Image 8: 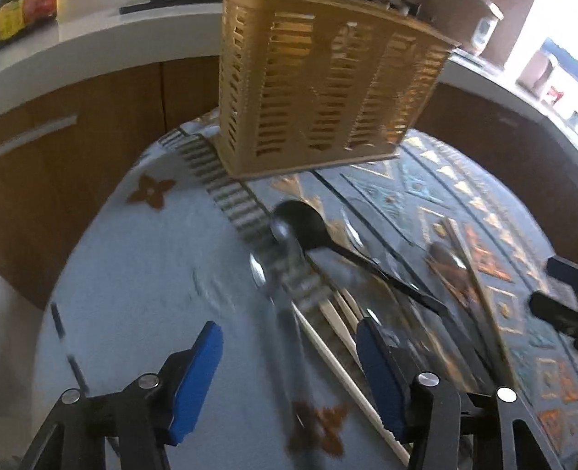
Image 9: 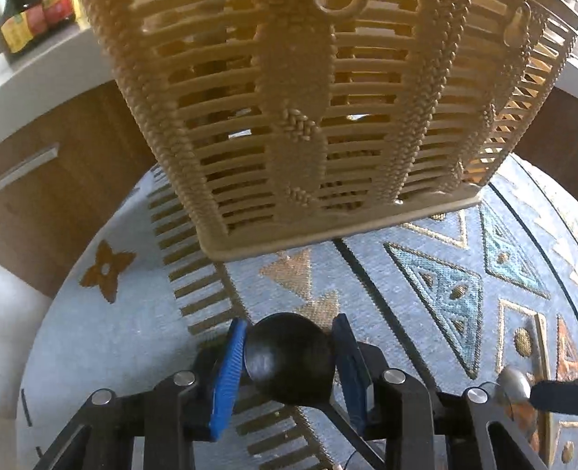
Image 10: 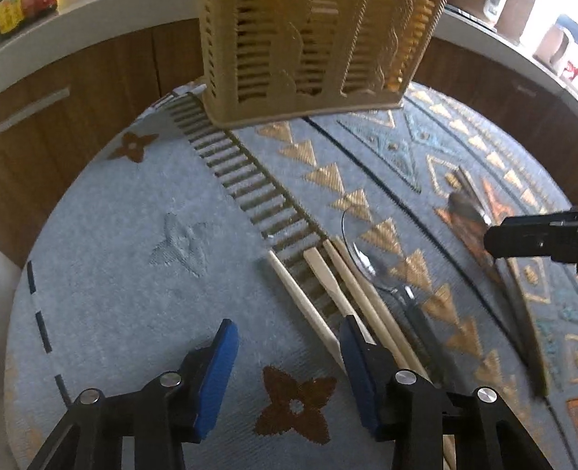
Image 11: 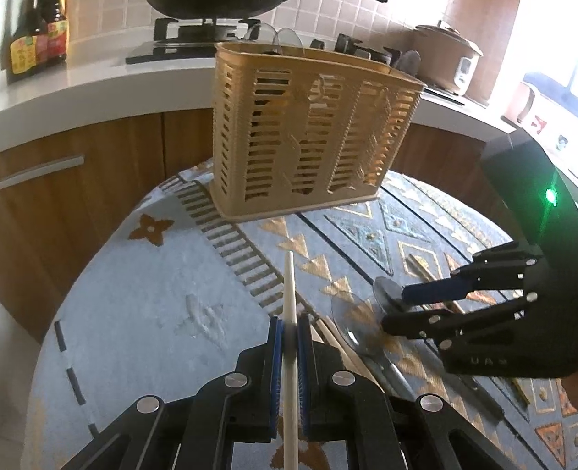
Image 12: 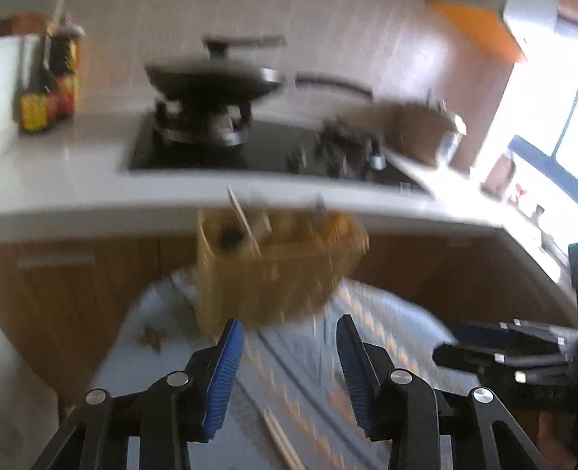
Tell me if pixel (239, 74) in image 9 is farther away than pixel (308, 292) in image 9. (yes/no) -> No.
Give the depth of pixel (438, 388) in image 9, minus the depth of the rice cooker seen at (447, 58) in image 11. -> -636mm.
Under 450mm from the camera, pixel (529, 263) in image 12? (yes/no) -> No.
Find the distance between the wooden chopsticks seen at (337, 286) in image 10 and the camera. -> ~140mm.
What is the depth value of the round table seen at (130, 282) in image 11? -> ~184mm.
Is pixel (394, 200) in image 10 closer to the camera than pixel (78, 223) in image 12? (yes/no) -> Yes.
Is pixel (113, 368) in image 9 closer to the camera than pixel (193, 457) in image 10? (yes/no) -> No.
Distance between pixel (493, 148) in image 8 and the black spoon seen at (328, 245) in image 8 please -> ~773mm.
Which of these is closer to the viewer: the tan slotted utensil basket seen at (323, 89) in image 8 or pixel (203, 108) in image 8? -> The tan slotted utensil basket seen at (323, 89) in image 8.
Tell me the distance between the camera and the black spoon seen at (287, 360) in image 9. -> ~104mm.
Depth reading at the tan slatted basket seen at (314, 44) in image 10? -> ~159mm.
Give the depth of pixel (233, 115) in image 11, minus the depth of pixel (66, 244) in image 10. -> 43mm.
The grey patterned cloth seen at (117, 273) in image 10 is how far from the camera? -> ~133mm.
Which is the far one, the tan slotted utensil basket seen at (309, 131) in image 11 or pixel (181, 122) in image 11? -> Pixel (181, 122) in image 11.
